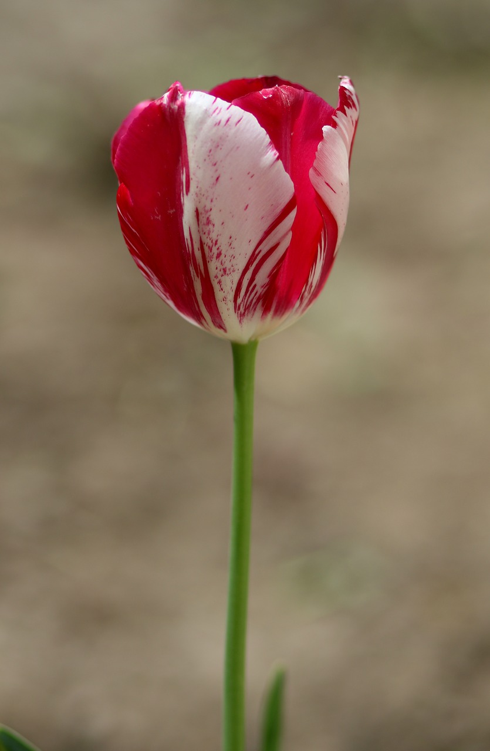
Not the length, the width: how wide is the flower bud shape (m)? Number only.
0.060
